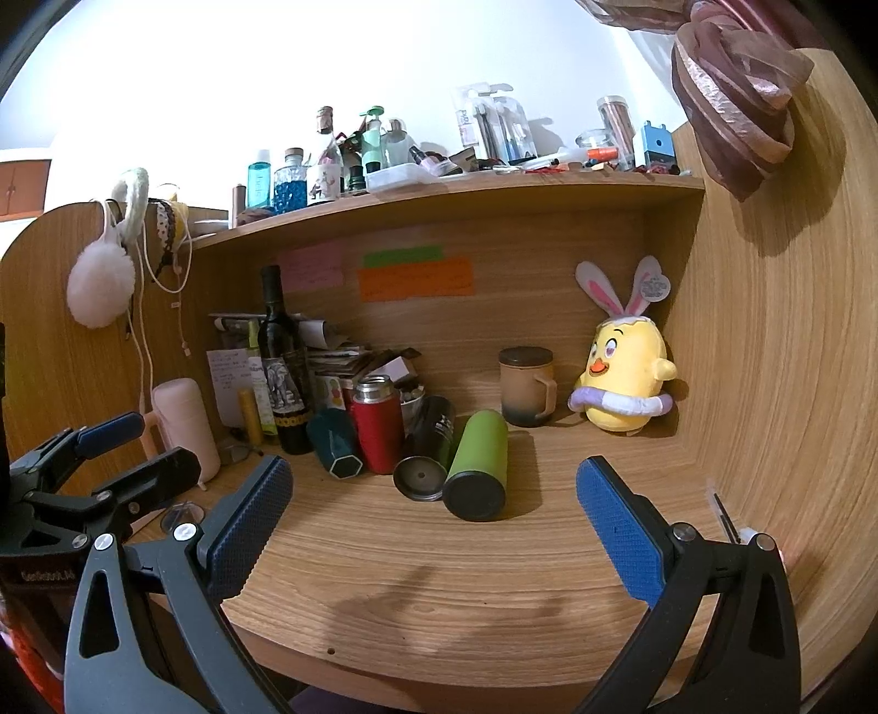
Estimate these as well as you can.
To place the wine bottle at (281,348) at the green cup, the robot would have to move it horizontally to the right in the image.
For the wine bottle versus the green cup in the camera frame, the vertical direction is up.
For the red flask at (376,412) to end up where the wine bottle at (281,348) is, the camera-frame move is 152 mm left, 83 mm up and 50 mm forward.
